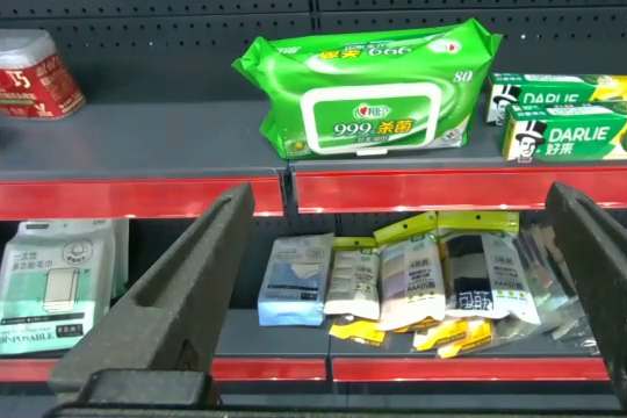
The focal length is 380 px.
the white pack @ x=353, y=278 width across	9 centimetres
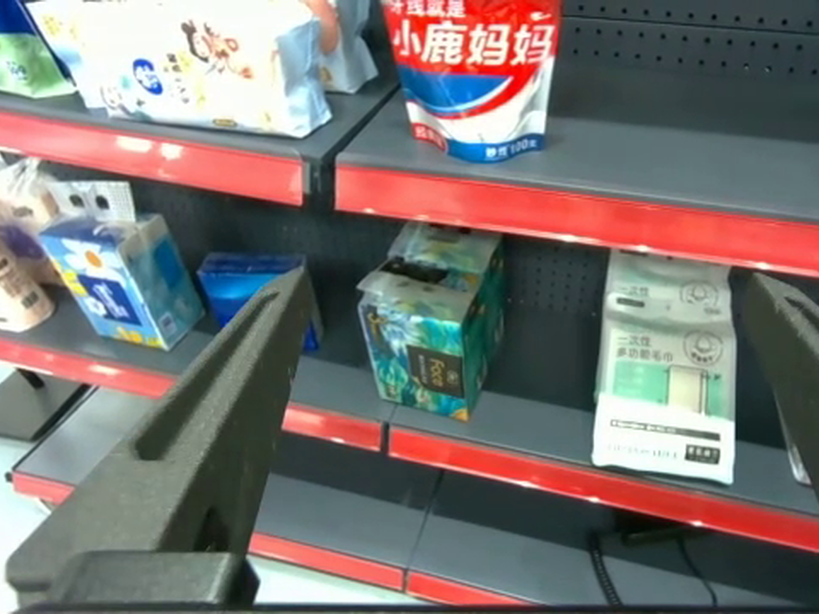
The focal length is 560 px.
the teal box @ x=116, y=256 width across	16 centimetres
